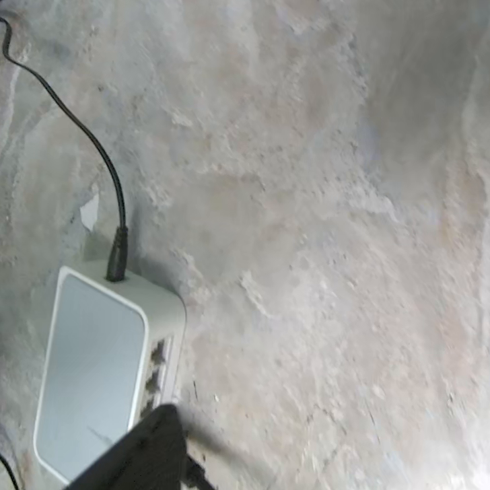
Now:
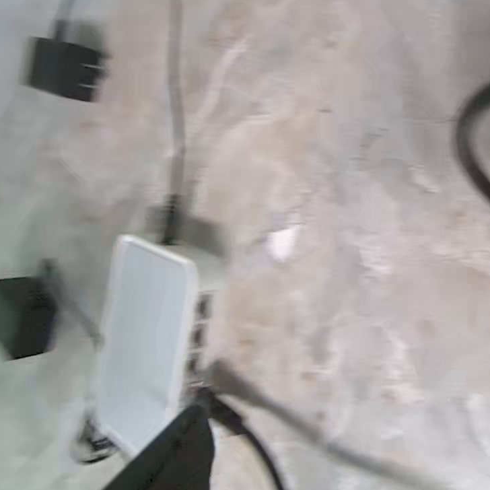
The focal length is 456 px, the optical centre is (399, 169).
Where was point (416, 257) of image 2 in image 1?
[187, 183]
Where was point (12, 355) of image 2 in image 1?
out of view
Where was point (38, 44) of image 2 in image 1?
out of view
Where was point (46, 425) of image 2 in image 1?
out of view
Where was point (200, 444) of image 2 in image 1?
on the gripper
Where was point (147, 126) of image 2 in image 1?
out of view
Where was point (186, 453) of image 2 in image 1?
on the gripper
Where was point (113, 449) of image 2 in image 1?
out of view
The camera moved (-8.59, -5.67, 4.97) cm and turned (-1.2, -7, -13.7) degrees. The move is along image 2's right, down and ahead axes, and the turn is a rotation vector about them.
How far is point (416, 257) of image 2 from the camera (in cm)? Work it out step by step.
Match in image 1: (187, 183)
Lens distortion: small, but non-square pixels can throw off triangulation
Depth ≈ 19.7 cm
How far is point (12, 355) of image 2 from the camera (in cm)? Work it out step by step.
Match in image 1: out of view, so can't triangulate
Depth ≈ 31.1 cm
